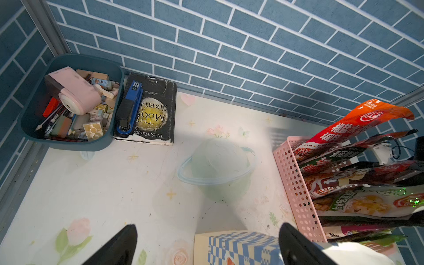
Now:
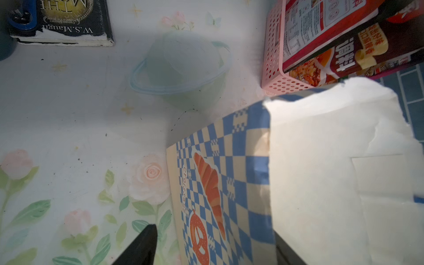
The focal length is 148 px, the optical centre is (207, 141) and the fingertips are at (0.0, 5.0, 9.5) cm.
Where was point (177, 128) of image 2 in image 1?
[207, 216]
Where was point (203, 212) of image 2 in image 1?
out of view
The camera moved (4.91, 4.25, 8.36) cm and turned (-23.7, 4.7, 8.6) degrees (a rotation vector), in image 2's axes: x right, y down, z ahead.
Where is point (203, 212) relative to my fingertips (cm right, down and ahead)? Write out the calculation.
Same point in image 1: out of view, so can't triangulate
Estimated depth ≈ 12.9 cm
Right of the camera ≈ -0.3 cm
Down from the camera ≈ 5.8 cm
From the fingertips = (right, down, depth) − fingertips = (-0.3, 5.8, 12.9) − (0.0, 5.0, 9.5) = (-0.3, 0.8, 3.4) cm
Between the fingers? no
